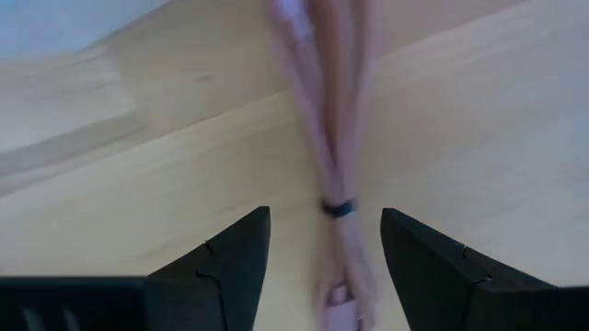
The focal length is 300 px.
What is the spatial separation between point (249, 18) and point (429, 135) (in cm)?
8.3

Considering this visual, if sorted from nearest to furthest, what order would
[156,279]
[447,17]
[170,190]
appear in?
[156,279], [447,17], [170,190]

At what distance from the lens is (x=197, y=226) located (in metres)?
0.135

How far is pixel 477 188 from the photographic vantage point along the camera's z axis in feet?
0.418

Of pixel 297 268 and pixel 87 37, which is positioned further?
pixel 297 268

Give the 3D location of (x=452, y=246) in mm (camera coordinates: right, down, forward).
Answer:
(39, 20, 75)

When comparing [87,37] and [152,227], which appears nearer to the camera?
[87,37]

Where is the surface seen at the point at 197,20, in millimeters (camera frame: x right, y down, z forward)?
(-37, -55, 109)

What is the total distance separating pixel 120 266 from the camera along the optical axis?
142 millimetres

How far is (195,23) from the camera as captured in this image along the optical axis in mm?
109

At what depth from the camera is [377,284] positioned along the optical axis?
0.469ft

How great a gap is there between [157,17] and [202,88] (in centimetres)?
3.0

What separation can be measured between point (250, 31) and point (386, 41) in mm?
50

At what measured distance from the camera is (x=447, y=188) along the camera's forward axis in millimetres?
128

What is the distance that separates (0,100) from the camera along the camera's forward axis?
119mm

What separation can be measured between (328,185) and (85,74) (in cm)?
10.6

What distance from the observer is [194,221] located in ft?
0.440

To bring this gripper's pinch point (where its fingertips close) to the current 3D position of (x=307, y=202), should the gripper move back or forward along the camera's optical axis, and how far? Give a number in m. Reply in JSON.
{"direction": "forward", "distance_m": 0.021}

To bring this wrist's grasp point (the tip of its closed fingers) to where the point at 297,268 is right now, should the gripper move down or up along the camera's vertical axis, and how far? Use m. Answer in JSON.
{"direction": "down", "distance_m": 0.028}

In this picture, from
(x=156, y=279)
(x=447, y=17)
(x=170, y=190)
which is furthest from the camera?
(x=170, y=190)

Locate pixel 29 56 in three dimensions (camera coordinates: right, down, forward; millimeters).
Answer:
(-103, -43, 114)

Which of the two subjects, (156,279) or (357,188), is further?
(357,188)

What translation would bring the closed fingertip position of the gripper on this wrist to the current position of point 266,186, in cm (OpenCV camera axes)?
(-2.3, -1.2, 1.9)

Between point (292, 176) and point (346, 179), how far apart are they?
0.075ft

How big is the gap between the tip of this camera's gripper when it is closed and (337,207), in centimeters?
1.9

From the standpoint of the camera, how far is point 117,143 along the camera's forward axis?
0.124 meters

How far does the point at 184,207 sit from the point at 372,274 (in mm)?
93
